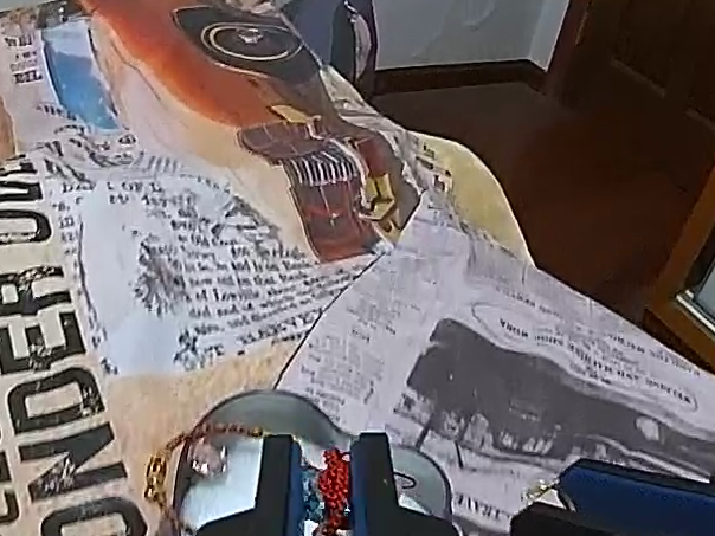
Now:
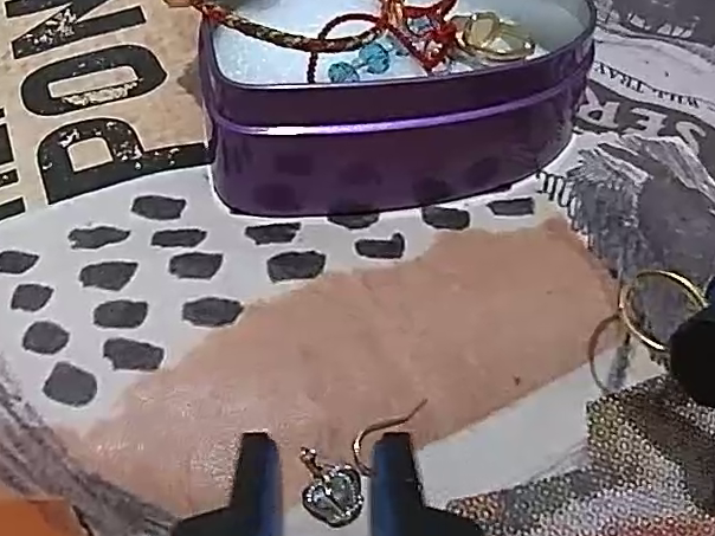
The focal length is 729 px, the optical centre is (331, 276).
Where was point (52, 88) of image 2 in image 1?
[64, 533]
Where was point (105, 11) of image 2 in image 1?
[97, 463]
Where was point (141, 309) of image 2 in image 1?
out of view
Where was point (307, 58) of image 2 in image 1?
out of view
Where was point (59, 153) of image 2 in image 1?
out of view
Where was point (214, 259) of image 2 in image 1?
out of view
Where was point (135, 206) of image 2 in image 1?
out of view
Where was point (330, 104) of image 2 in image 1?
out of view
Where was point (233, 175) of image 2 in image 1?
out of view
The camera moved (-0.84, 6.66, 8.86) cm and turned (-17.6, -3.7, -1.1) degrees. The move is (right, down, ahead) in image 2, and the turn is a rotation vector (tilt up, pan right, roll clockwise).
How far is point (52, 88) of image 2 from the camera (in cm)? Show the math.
Same point in image 1: (64, 533)
Lens distortion: too large to triangulate
Depth by eye ≈ 18.6 cm
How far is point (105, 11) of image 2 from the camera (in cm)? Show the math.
Same point in image 1: (97, 463)
Lens distortion: too large to triangulate
Depth by eye ≈ 20.3 cm
